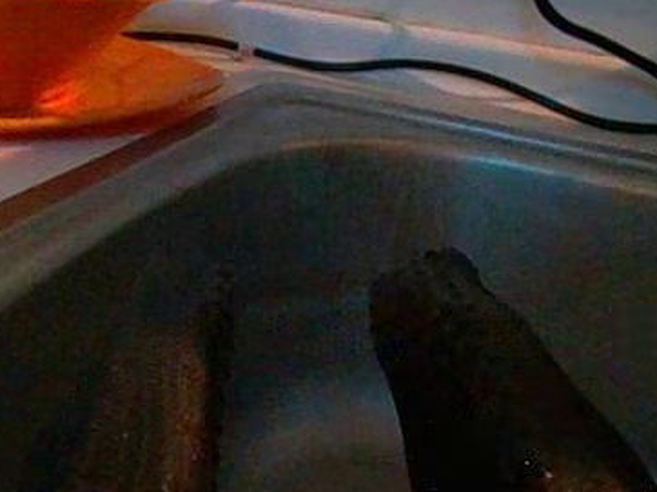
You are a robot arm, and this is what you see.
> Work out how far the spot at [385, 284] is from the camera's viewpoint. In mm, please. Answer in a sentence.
The distance from the camera to the spot at [385, 284] is 102 mm.
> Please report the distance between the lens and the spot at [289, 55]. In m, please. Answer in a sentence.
Relative to the camera, the spot at [289, 55] sits at a depth of 0.464 m.
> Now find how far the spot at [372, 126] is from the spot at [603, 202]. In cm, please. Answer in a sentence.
The actual distance between the spot at [603, 202] and the spot at [372, 126] is close to 11.6 cm.
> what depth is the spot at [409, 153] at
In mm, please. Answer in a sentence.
The range from the camera to the spot at [409, 153] is 365 mm.
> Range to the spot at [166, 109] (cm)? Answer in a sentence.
In camera coordinates, the spot at [166, 109] has a depth of 33.9 cm.
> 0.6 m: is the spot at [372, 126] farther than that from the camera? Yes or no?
no
